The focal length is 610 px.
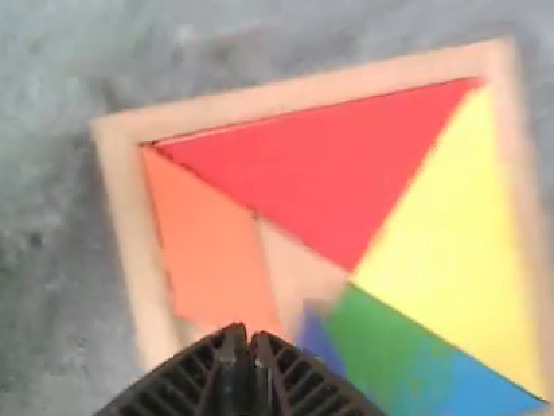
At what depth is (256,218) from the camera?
0.172 metres

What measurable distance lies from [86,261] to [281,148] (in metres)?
0.065

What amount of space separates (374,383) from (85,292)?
0.285ft

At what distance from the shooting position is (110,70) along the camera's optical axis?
0.593 feet

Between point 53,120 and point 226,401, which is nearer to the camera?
point 226,401

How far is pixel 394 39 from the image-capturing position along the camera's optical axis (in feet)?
0.622

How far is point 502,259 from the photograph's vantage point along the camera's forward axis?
7.03 inches

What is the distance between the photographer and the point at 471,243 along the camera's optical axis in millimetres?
177

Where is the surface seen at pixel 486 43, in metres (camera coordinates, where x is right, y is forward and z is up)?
(0.063, 0.190, 0.050)

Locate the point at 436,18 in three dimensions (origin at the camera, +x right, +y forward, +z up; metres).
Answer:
(0.049, 0.191, 0.058)

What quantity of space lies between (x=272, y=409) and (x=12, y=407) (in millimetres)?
97

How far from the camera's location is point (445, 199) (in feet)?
0.583

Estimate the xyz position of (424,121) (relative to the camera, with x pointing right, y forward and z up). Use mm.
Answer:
(43, 179, 25)

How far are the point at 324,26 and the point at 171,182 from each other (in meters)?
0.066

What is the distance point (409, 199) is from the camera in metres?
0.176

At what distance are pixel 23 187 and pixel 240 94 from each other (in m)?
0.067

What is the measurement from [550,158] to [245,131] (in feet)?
0.314

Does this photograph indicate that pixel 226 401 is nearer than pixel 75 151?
Yes

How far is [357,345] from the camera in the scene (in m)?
0.173

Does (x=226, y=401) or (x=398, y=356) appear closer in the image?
(x=226, y=401)

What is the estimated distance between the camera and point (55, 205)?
6.91 inches
